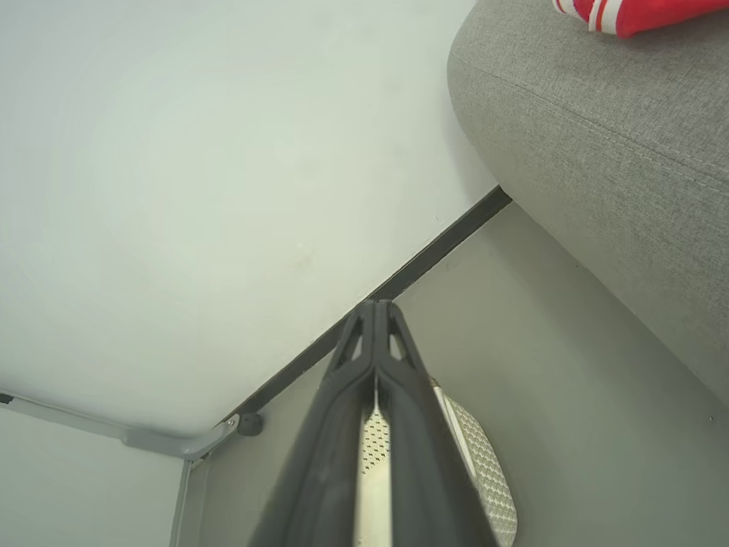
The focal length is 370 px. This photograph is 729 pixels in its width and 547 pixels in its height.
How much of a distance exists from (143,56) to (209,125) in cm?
10.2

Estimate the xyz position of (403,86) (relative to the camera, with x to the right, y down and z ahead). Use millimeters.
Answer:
(56, -265, 550)

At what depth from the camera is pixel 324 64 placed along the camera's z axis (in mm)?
522

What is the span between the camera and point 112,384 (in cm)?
84.2

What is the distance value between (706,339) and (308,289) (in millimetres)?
637

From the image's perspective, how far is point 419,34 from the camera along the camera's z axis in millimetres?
512

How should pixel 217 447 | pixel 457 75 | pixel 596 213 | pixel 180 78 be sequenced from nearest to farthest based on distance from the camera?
pixel 596 213
pixel 457 75
pixel 180 78
pixel 217 447

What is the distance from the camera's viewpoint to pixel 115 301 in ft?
2.34

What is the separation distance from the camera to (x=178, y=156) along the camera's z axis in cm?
57.2

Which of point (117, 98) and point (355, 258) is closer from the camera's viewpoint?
point (117, 98)

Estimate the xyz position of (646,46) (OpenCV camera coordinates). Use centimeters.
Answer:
(15.3, -12.4, 19.8)

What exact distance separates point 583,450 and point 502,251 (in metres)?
0.35

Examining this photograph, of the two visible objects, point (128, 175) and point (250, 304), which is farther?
point (250, 304)

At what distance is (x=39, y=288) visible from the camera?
0.68m

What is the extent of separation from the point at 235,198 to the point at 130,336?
38.5 centimetres

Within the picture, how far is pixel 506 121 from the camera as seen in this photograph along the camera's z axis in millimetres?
332

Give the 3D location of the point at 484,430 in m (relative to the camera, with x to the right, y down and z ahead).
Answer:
(0.170, 0.223, 0.510)

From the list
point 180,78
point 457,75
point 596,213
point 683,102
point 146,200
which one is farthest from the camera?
point 146,200

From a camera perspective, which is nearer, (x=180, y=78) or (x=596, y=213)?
(x=596, y=213)

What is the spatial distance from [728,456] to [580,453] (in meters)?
0.14

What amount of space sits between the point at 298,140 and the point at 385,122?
131 millimetres

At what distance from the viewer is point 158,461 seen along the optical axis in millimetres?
922

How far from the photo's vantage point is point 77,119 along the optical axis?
52.1 centimetres
